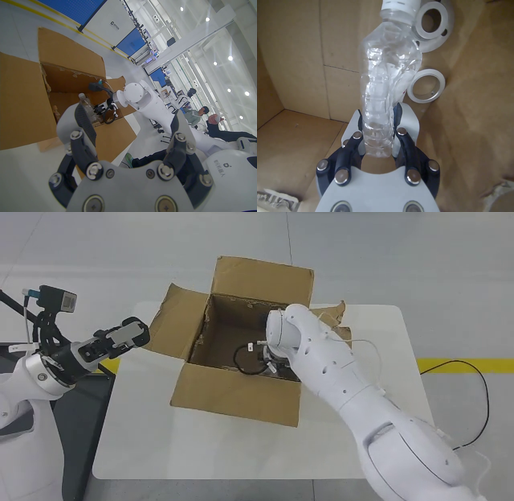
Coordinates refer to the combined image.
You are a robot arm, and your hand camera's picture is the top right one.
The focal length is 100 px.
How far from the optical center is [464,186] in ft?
0.26

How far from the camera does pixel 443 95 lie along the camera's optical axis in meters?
0.13

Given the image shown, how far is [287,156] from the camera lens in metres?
0.15

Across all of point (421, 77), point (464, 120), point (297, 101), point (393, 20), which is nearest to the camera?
point (393, 20)

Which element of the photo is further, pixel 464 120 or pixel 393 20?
pixel 464 120

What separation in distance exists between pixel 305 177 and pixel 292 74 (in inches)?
6.60

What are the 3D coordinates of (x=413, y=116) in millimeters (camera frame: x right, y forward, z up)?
(31, 96, -10)

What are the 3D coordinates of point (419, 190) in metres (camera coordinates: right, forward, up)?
(0.019, 0.049, -0.044)

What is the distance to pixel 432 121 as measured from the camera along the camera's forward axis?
147mm

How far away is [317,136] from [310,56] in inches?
5.62

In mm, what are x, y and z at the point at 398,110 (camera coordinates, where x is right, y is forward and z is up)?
(17, 101, -5)

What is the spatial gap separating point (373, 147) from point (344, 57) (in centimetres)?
12.3

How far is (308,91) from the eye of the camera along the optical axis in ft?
0.57

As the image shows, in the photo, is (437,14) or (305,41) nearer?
(437,14)

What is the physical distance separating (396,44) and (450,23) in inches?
2.94

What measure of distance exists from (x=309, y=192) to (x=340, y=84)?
16.1 centimetres

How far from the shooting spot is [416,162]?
6.2cm

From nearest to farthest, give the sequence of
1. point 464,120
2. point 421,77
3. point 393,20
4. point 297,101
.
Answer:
point 393,20 < point 464,120 < point 421,77 < point 297,101

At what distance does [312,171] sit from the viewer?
0.15 metres

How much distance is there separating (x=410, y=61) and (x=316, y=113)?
217mm

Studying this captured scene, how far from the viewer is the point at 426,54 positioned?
0.383 ft

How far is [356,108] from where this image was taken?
18.5 centimetres

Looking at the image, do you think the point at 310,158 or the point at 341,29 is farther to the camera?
the point at 310,158
